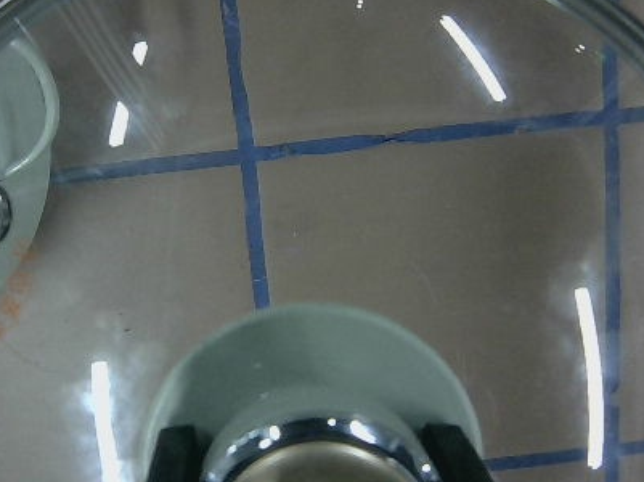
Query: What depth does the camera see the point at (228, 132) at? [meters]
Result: About 0.470 meters
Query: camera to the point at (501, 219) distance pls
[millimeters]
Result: About 502 millimeters
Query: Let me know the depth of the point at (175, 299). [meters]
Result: About 0.495 meters
